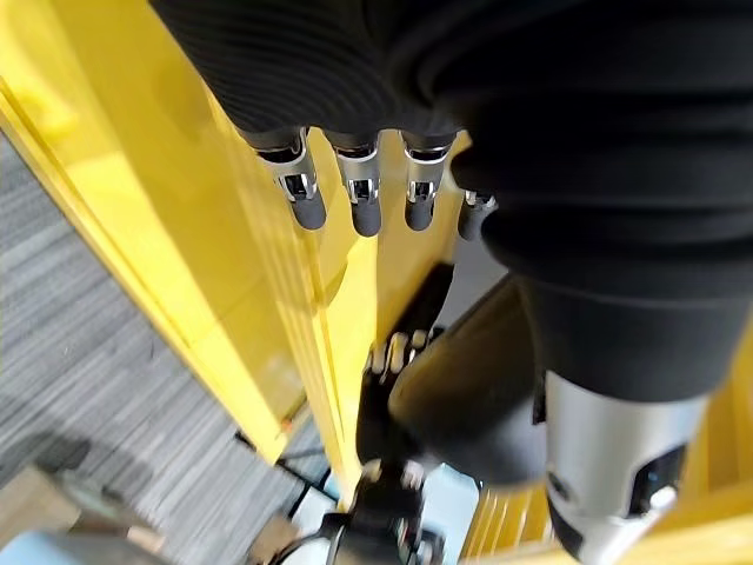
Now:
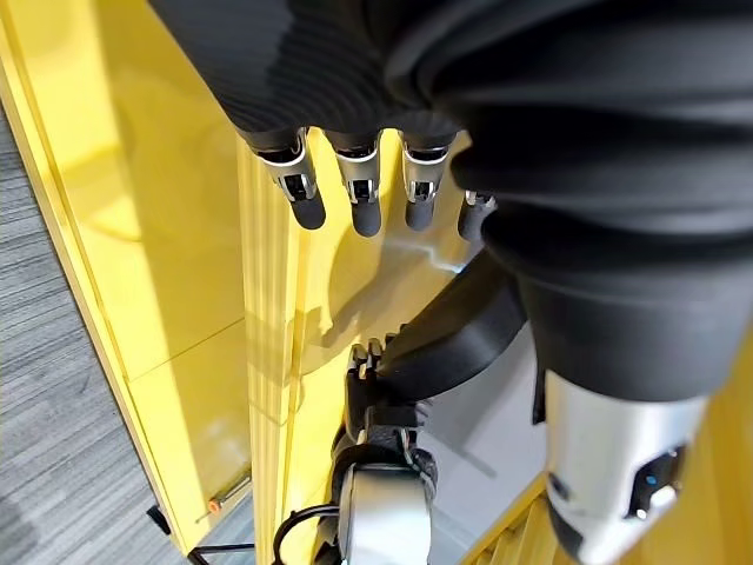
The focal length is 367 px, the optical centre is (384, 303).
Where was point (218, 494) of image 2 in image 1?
[288, 415]
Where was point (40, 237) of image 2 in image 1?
[72, 236]
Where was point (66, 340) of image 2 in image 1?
[124, 319]
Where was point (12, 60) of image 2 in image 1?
out of view
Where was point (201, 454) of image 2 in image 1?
[264, 389]
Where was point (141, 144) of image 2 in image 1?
[130, 130]
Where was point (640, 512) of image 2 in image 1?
on the gripper
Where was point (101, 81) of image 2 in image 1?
[74, 78]
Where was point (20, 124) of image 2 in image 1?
[18, 142]
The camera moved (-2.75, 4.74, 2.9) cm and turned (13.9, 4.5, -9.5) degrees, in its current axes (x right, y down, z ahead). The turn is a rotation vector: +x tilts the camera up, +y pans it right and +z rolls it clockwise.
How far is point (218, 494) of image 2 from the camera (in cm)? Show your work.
In image 1: (288, 415)
Lens distortion: small
Corrected for the turn = (288, 415) rotated by (-13.9, -4.5, 9.5) degrees = (216, 503)
Parallax in y = 503 − 494 = 9 px, too small to triangulate
Depth by eye ≈ 99.9 cm
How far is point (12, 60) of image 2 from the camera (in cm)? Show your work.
In image 1: out of view, so can't triangulate
Depth by eye ≈ 39.0 cm
